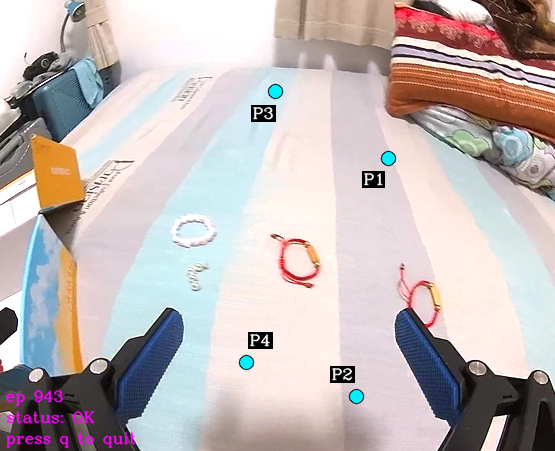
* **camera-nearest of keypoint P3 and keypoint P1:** keypoint P1
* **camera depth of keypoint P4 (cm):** 26.3
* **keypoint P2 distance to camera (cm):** 23.2
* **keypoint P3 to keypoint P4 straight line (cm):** 84.7
